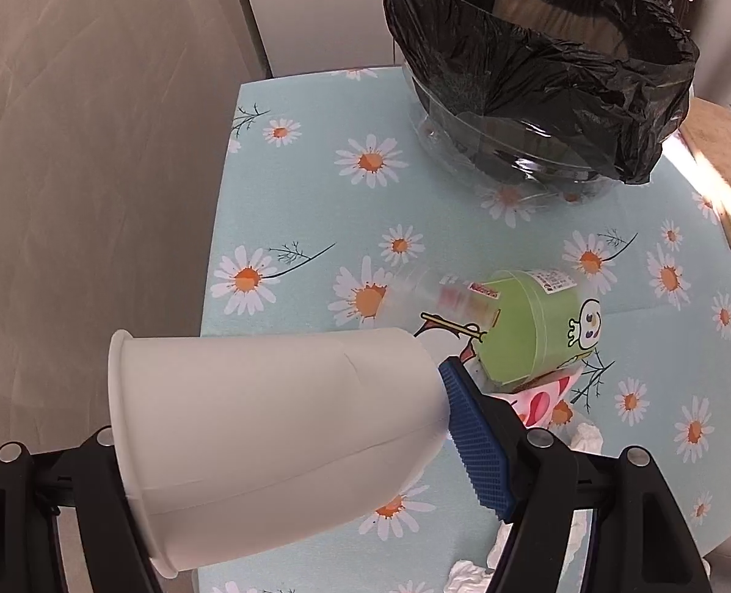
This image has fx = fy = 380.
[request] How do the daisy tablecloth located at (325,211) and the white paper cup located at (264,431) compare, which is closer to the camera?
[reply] the white paper cup
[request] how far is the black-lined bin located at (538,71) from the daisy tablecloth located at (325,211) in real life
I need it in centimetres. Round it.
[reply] 21 centimetres
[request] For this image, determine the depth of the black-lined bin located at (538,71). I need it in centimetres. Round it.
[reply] 15 centimetres
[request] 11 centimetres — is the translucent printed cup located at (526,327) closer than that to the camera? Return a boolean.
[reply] false
